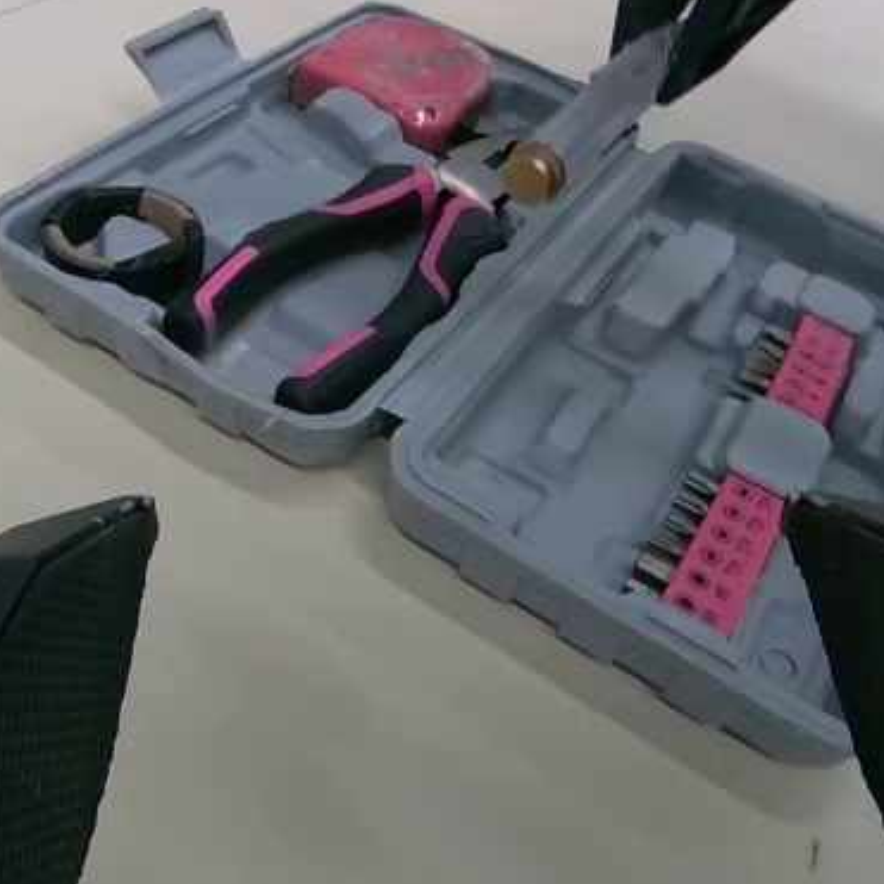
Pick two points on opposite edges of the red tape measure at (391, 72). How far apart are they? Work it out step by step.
True size ≈ 6.1 cm
Endpoints: (318, 45), (484, 106)
Size in pixels = √((484 − 318)² + (106 − 45)²) = 177 px
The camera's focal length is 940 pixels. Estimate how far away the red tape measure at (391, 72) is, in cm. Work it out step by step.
Depth = focal length × true size ÷ size in pixels = 940 × 6.1 ÷ 177 = 32.4 cm
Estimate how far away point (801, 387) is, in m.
0.25
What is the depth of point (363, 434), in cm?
22.2
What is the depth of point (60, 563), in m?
0.08
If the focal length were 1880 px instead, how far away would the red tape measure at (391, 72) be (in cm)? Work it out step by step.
Depth = focal length × true size ÷ size in pixels = 1880 × 6.1 ÷ 177 = 64.8 cm
